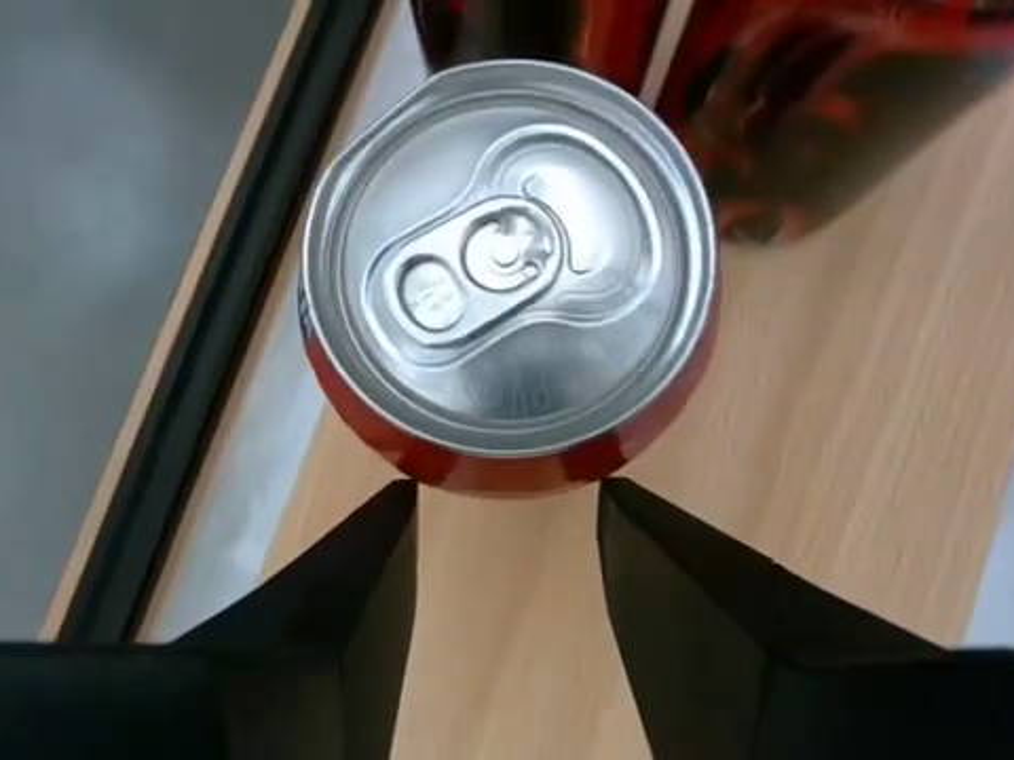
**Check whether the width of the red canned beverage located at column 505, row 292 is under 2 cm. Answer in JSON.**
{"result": false}

